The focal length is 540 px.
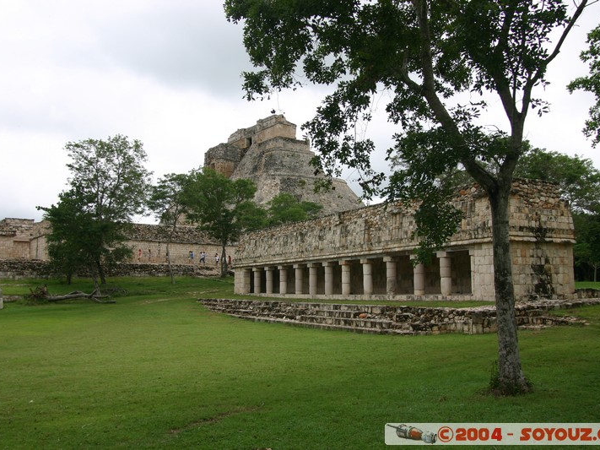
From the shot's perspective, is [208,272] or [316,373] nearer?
[316,373]

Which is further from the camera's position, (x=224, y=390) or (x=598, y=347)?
(x=598, y=347)

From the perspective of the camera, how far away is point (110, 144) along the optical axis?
3582 centimetres

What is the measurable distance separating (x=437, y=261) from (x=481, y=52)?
13694mm

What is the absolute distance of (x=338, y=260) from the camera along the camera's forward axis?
23359mm

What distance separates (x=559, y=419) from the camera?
18.3ft

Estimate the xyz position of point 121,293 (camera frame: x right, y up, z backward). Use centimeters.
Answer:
(-1068, -410, -3255)

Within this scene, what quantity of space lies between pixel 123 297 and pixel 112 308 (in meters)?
5.80

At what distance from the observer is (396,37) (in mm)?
7756

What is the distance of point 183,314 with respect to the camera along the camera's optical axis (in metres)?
22.6

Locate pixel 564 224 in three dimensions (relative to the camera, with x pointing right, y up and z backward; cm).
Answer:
(789, 2, -1608)

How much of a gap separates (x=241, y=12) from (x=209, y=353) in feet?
22.1

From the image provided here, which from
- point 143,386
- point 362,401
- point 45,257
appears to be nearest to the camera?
point 362,401

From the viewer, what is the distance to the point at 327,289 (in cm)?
2450

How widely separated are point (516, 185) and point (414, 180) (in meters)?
9.70

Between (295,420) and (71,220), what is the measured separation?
2827 centimetres

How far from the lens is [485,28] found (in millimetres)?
6922

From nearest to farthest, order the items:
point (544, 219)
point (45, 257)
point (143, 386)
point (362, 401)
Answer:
point (362, 401) → point (143, 386) → point (544, 219) → point (45, 257)

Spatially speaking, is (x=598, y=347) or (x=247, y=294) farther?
(x=247, y=294)

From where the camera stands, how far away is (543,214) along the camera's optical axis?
15686 millimetres

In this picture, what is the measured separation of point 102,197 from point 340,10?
3105 cm

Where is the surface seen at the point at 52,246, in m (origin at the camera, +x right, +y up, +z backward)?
(-15.58, -1.38, -34.22)

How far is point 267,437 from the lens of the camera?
18.1 ft
